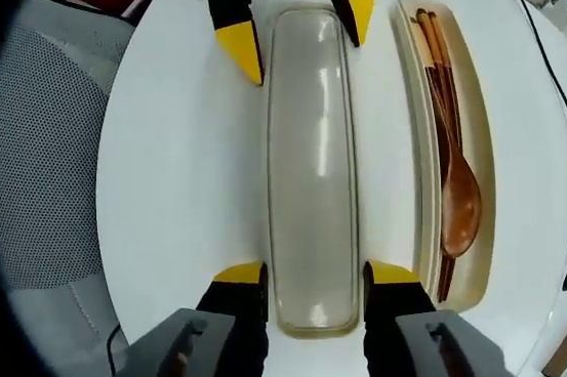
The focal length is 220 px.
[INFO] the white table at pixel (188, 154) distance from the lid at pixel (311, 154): 8.3 cm
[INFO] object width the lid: 5.1 cm
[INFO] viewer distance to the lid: 12.5 cm
